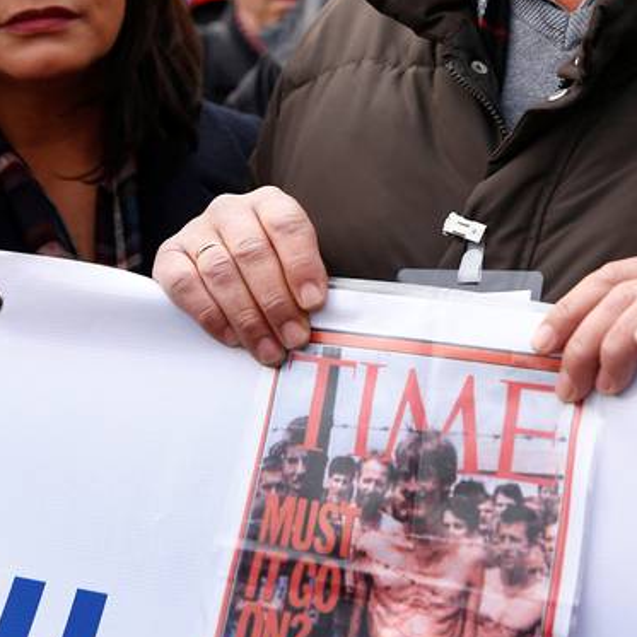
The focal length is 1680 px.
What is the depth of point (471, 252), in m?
1.97
